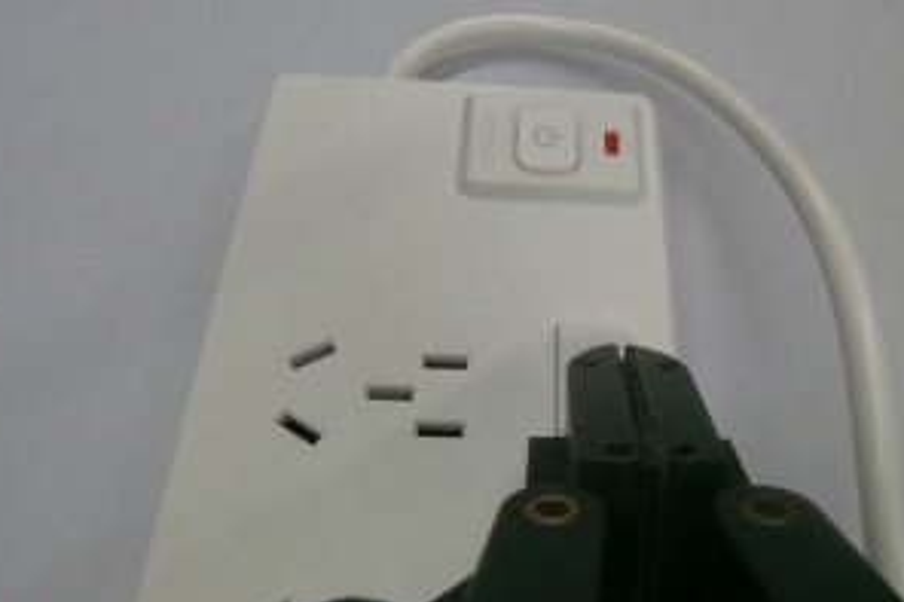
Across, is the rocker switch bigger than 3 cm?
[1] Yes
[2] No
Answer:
2
